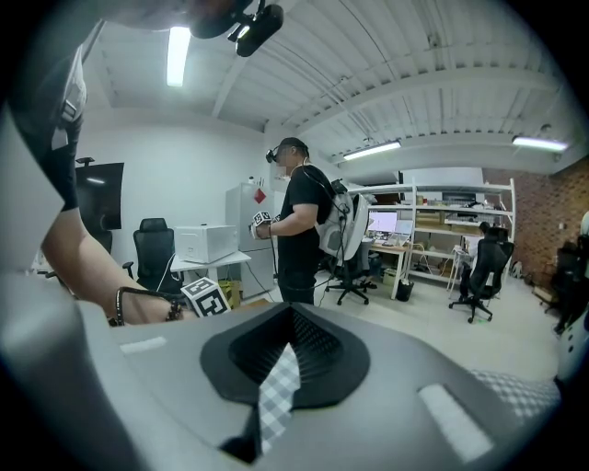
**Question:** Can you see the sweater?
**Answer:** No.

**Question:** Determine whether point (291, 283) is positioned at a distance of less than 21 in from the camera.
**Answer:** No.

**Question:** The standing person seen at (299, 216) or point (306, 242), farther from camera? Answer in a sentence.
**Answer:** As for the standing person seen at (299, 216) and point (306, 242), the farther away is point (306, 242).

